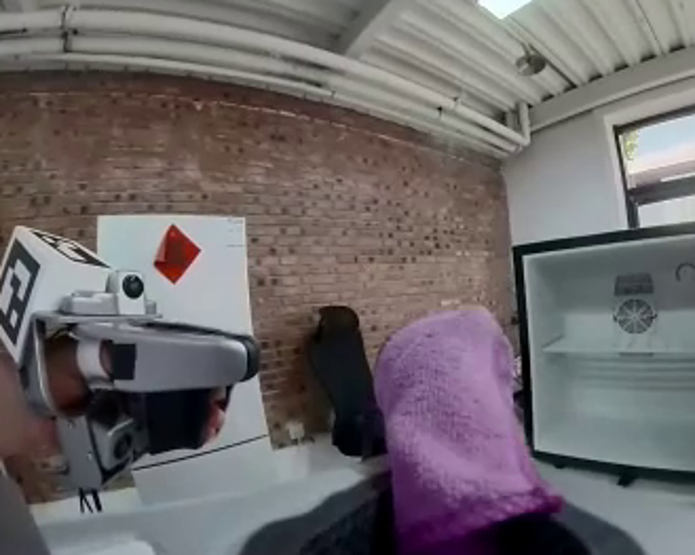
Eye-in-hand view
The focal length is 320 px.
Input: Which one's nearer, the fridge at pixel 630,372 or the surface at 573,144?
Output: The fridge at pixel 630,372.
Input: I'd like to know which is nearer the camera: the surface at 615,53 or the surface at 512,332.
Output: The surface at 615,53.
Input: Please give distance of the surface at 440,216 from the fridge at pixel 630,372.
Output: 6.6 ft.
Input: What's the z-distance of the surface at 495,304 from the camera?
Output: 8.4 ft.
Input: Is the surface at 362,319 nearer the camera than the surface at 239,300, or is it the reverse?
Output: The surface at 239,300.
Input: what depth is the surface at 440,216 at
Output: 7.8 ft.
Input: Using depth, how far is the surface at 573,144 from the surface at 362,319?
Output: 7.5 ft.
